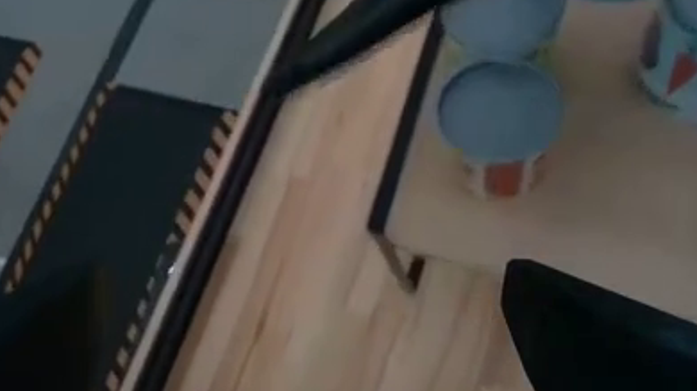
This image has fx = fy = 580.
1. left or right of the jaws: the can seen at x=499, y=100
right
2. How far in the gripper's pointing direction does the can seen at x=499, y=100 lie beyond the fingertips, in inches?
8.3
